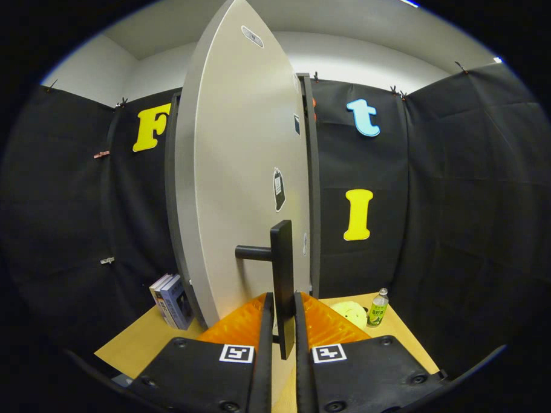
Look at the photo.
Along the viewing direction, how far away is the spot at pixel <419, 311>? In inches, please. Roughly is fine. Digits only. -> 27
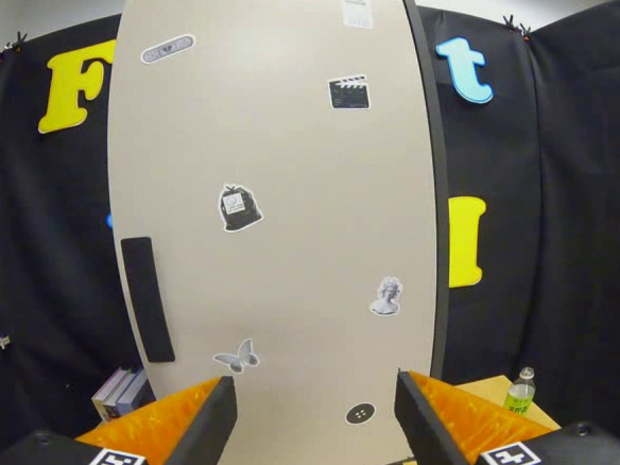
Along the viewing direction, how far away is the spot at pixel <69, 235>? In inches, please. Roughly is fine. Digits only. -> 29
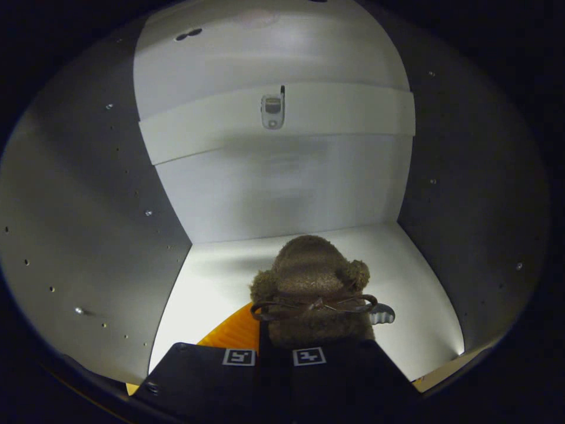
Along the viewing direction, how far away is the cabinet floor @ <411, 294>? In inches, please. Roughly is fine. Digits only. -> 7
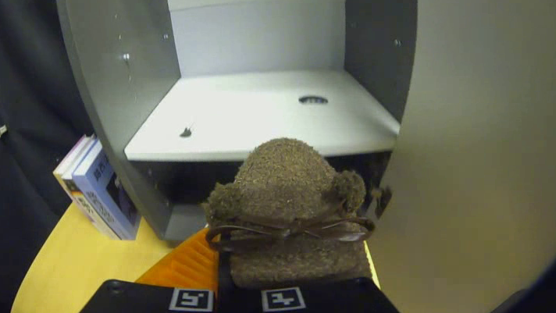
Along the viewing direction, how far away is the shoe cabinet @ <109, 62>? In inches, please. Roughly is fine. Digits only. -> 8
